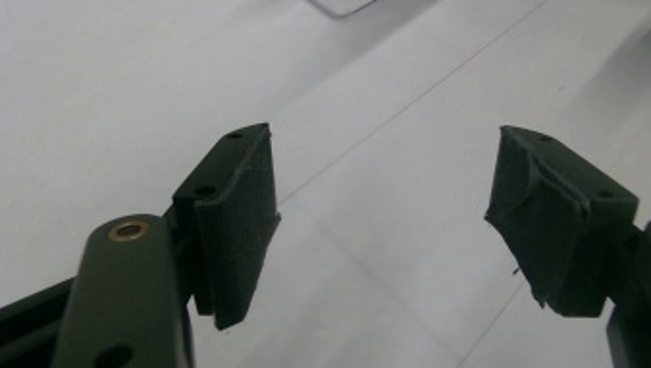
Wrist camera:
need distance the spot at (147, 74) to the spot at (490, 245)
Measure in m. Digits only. 0.178
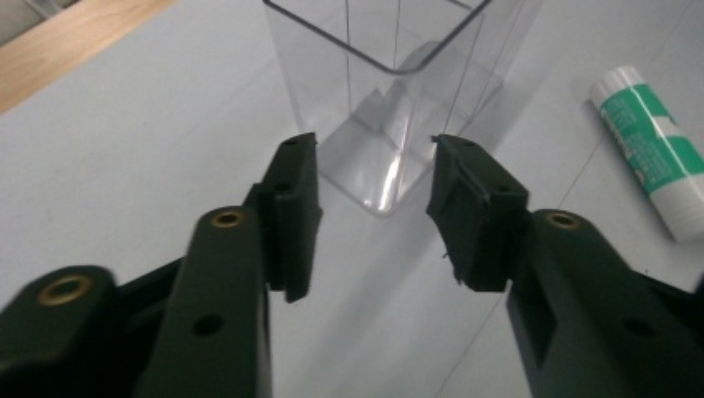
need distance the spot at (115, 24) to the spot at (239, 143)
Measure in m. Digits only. 0.186
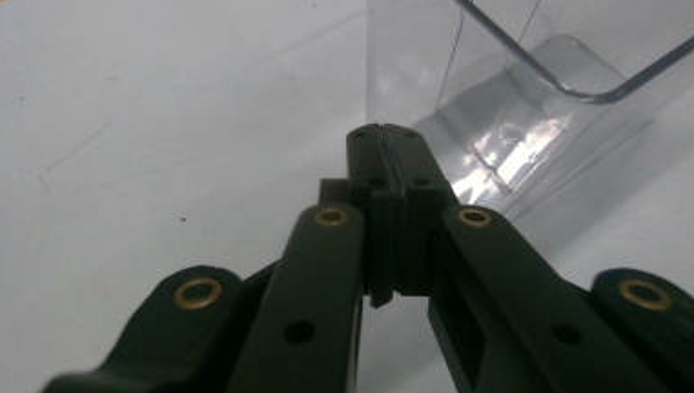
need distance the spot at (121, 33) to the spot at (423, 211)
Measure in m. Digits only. 0.193
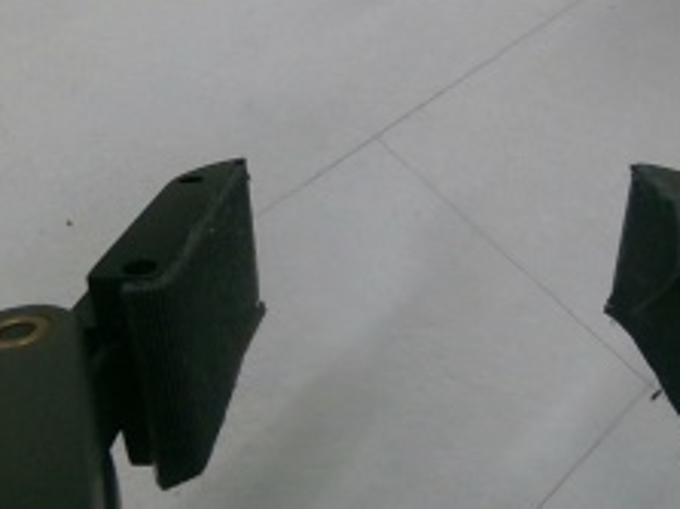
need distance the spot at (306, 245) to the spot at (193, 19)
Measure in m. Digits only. 0.084
